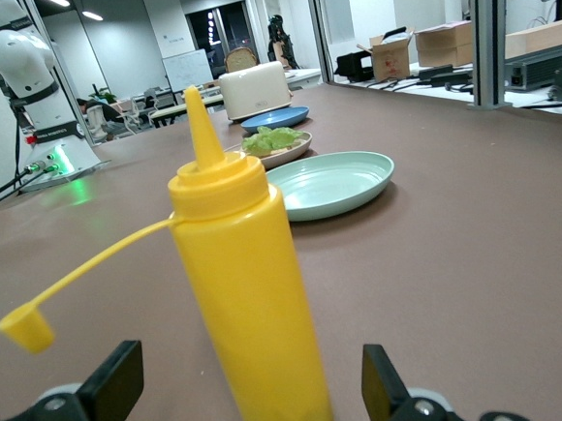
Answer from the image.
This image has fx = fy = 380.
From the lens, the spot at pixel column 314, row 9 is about 1.68 m away.
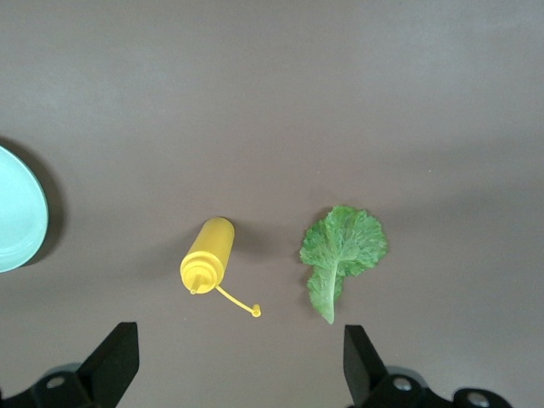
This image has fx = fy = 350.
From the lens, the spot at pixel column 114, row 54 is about 0.44 m away.
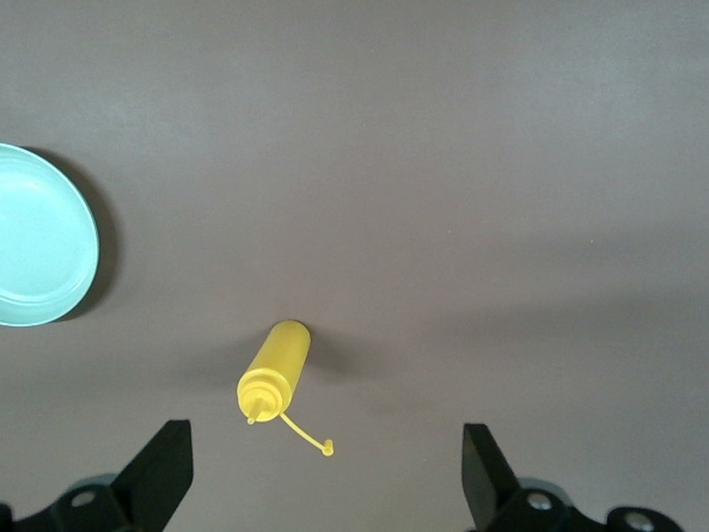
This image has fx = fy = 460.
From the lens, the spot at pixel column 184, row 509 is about 0.59 m away.
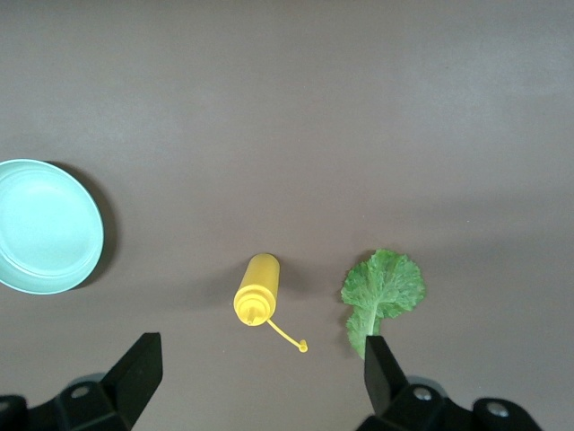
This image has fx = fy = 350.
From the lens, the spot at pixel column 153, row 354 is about 0.14 m away.
